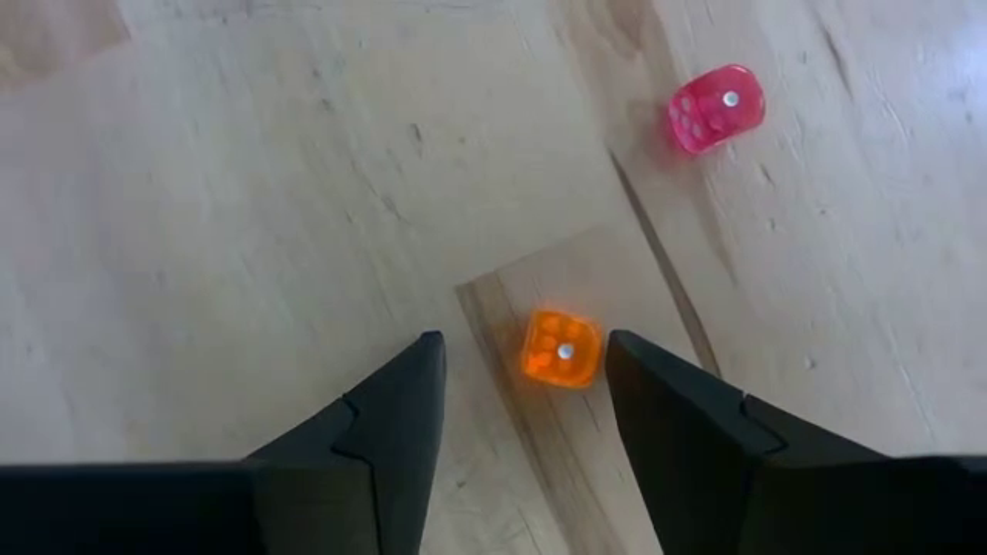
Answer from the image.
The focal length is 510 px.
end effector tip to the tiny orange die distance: 0.7 cm
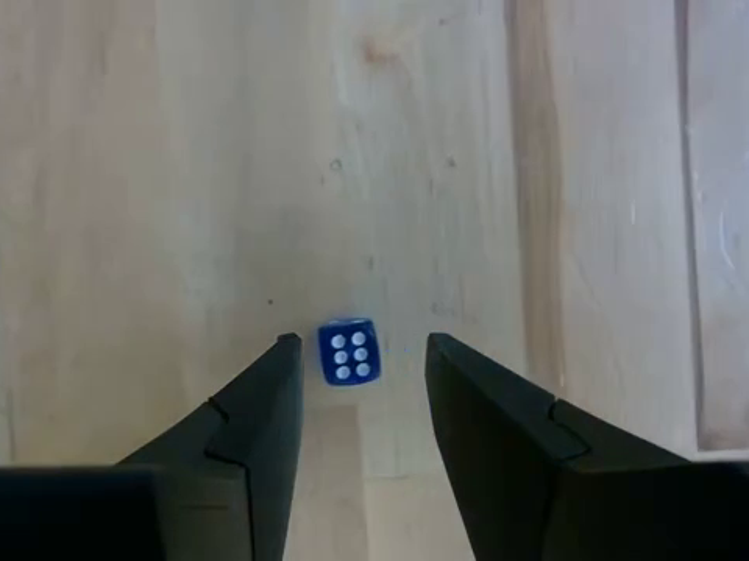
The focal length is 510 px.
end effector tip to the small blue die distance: 1.1 cm
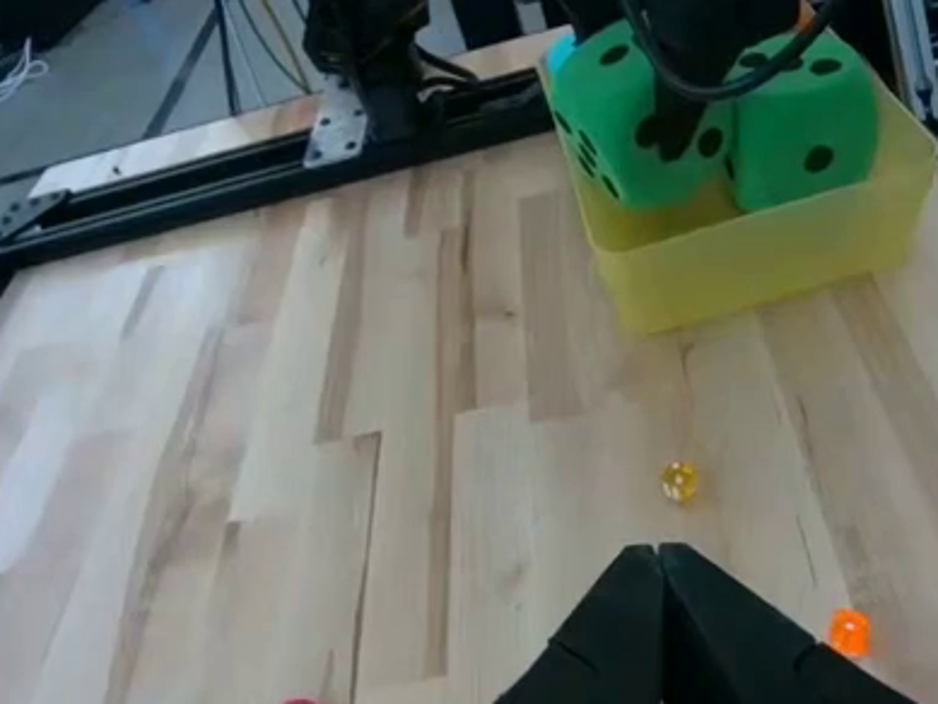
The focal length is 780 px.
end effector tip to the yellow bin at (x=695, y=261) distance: 31.5 cm
